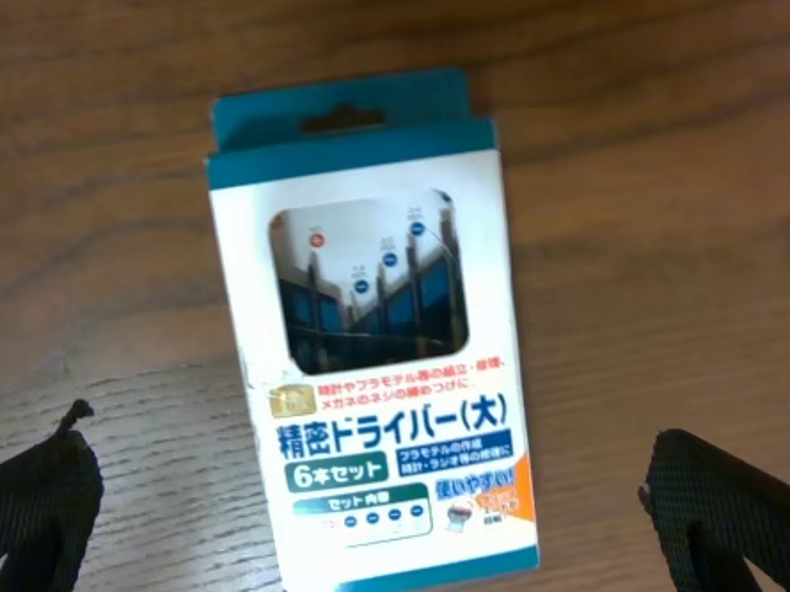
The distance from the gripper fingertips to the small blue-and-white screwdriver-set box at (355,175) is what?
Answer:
7.9 centimeters.
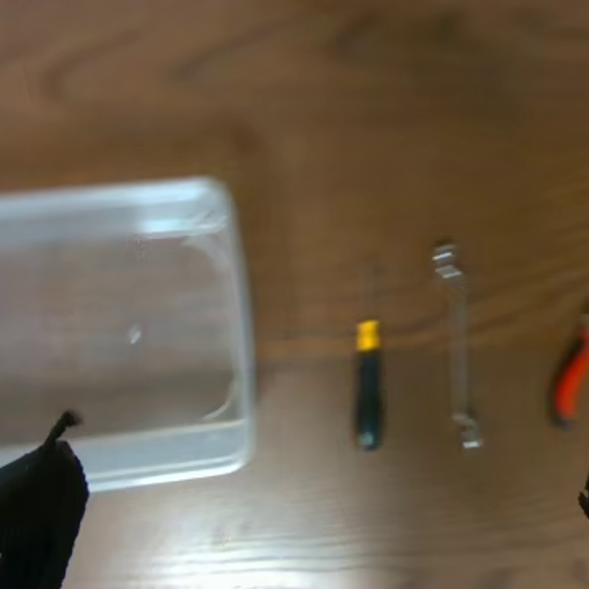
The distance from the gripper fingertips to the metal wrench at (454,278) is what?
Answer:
36.1 centimeters.
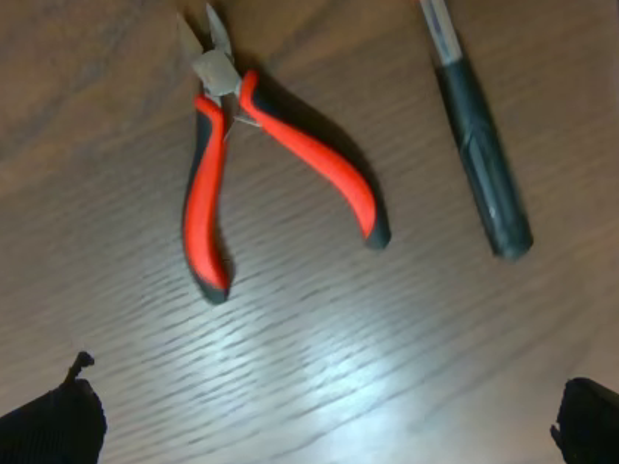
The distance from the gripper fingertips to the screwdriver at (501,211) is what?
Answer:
12.4 centimeters.
